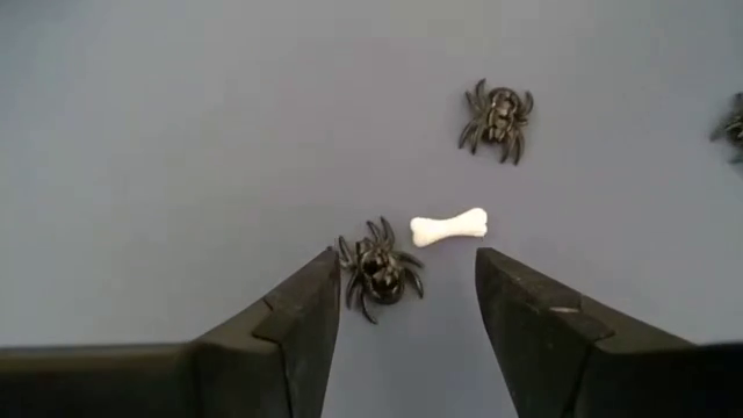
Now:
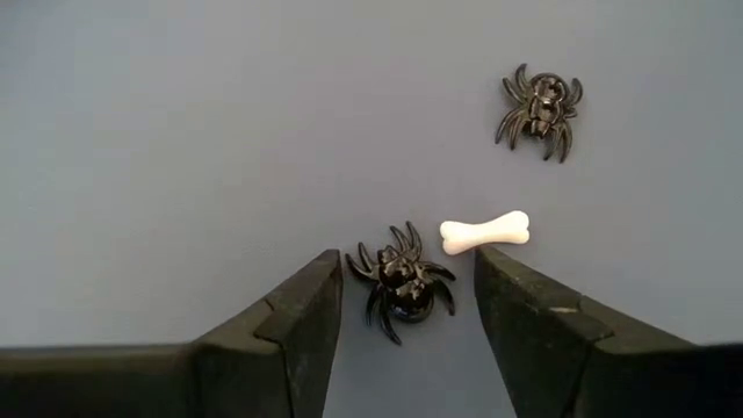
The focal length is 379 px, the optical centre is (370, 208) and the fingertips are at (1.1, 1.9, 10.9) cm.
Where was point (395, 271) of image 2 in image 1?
[371, 260]
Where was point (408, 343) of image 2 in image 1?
[384, 322]
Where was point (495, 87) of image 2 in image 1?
[458, 100]
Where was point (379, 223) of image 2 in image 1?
[356, 219]
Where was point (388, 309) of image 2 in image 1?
[364, 292]
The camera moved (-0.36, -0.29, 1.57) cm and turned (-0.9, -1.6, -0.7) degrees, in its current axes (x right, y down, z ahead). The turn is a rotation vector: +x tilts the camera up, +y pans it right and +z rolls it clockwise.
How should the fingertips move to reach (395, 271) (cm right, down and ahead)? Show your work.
Same point in image 1: (371, 260)
Lens distortion: small
With the camera's turn undone = (371, 260) rotated by (0.9, 1.6, 0.7) degrees = (381, 254)
Disparity in y = 254 - 271 = -17 px
Pixels from centre = 254 - 208 = 46 px
Depth = (focal length · move down - pixels from centre · move ahead) / disparity = (379 · (-0.29) - 46 · 1.57) / (-17) = (-109.91 - 72.22) / (-17) = -182.13 / (-17) = 10.7 cm
Right of the camera = (x - centre x) · depth / focal length = (395 - 370) · 10.7 / 379 = 0.7 cm
Down from the camera = (y - centre y) · depth / focal length = (271 - 208) · 10.7 / 379 = 1.8 cm
From the fingertips = (right, down, depth) - fingertips = (0.7, 1.8, 10.7) - (1.1, 1.9, 10.9) = (-0.4, -0.1, -0.2) cm
Would closing now pinch that exact spot? yes
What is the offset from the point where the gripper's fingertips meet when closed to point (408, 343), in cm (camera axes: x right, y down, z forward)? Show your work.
Same point in image 1: (384, 322)
Lens distortion: small
With the camera's turn undone = (384, 322) rotated by (0.9, 1.6, 0.7) degrees = (393, 316)
Disparity in y = 316 - 343 = -27 px
Pixels from centre = 316 - 208 = 108 px
Depth = (focal length · move down - pixels from centre · move ahead) / disparity = (379 · (-0.29) - 108 · 1.57) / (-27) = (-109.91 - 169.56) / (-27) = -279.47 / (-27) = 10.4 cm
Right of the camera = (x - centre x) · depth / focal length = (408 - 370) · 10.4 / 379 = 1.0 cm
Down from the camera = (y - centre y) · depth / focal length = (343 - 208) · 10.4 / 379 = 3.7 cm
From the fingertips = (right, down, depth) - fingertips = (1.0, 3.7, 10.4) - (1.1, 1.9, 10.9) = (-0.1, 1.8, -0.5) cm
Would closing now pinch that exact spot? maybe
